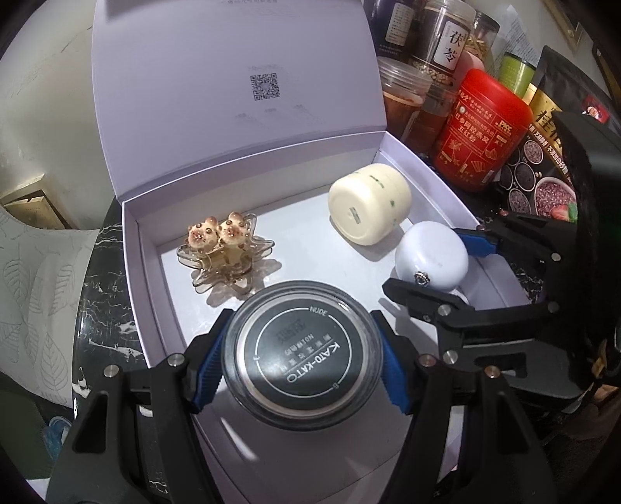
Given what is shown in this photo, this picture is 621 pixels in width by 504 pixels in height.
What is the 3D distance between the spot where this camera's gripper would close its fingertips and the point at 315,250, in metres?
0.060

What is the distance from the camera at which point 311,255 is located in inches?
6.96

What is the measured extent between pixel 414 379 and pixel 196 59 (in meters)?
0.196

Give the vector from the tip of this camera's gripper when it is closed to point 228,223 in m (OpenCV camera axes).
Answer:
(-0.043, -0.050, 0.004)

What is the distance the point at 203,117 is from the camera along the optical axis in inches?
4.78

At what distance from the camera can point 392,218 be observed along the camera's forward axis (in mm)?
150

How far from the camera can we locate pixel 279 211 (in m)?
0.194

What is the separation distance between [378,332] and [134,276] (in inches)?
4.74

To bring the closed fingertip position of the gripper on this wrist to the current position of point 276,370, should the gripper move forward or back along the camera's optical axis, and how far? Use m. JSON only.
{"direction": "back", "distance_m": 0.053}

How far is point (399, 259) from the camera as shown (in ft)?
0.466

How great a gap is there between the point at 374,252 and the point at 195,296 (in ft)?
0.455

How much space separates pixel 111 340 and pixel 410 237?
0.219 meters

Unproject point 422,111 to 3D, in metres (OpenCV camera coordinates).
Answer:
(0.133, -0.153, 0.210)

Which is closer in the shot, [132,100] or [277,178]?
[132,100]

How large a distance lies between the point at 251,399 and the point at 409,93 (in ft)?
0.813

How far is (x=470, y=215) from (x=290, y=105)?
0.156 m

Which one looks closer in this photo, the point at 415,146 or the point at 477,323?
the point at 477,323

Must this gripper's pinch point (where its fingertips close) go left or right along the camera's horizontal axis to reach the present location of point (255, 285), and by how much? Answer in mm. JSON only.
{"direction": "left", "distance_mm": 32}

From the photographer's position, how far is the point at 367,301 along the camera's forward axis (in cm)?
16.3

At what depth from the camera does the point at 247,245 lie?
0.138 metres

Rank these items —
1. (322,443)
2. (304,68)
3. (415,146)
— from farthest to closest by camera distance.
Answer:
(415,146) → (304,68) → (322,443)

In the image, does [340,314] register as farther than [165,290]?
No

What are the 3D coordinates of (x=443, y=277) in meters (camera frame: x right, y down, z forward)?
(0.082, 0.017, 0.122)

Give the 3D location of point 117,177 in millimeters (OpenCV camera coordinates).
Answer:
(-114, -43, 108)

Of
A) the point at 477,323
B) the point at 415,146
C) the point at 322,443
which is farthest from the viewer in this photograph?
the point at 415,146

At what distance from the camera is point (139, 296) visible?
0.098 meters

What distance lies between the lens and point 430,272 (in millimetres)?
124
